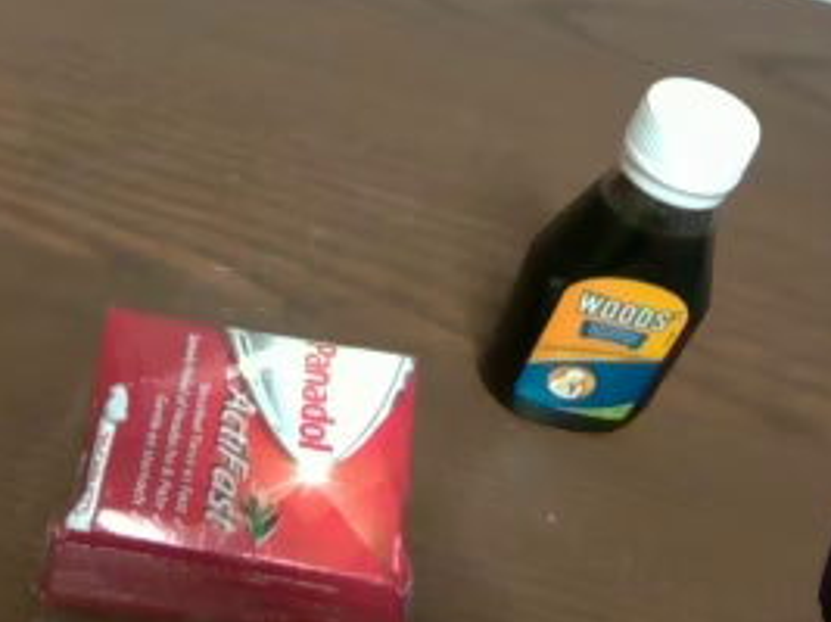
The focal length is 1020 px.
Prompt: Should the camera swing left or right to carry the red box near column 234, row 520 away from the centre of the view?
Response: right

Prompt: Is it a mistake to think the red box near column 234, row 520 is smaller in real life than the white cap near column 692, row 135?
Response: yes

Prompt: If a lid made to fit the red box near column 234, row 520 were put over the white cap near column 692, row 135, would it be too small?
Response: no

